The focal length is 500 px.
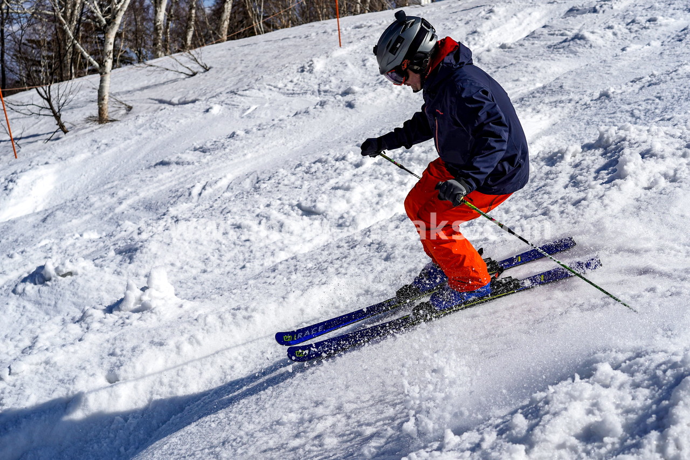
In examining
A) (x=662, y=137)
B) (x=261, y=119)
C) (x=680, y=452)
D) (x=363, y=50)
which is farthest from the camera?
(x=363, y=50)

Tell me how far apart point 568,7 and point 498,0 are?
1.64 metres

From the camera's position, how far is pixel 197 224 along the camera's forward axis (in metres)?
5.63

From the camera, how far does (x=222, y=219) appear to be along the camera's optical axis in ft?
18.7

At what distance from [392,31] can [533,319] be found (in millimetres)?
1887

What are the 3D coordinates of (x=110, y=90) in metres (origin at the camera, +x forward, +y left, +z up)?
(13.03, 6.11, 3.63)

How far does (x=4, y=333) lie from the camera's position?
4727mm

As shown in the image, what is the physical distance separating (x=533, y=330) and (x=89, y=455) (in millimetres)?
3147

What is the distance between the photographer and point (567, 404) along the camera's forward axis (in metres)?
1.87

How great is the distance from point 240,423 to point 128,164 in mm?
7059

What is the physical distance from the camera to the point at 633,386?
1875 mm

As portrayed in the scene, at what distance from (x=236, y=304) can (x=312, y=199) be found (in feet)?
5.84

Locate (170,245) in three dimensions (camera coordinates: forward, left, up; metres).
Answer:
(5.40, 1.88, -0.16)

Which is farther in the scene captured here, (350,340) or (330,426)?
(350,340)

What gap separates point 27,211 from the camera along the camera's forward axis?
27.8 ft

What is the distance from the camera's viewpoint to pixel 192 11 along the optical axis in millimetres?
19922

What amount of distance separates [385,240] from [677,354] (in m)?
2.89

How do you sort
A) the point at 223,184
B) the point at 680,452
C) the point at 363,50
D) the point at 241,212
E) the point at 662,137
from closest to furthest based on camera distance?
the point at 680,452 < the point at 662,137 < the point at 241,212 < the point at 223,184 < the point at 363,50

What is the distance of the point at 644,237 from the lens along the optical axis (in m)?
3.38

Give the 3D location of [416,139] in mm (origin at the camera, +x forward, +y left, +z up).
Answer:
(3533, -509, 641)

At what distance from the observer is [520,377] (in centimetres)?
236

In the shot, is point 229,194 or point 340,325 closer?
point 340,325

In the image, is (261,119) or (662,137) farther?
(261,119)
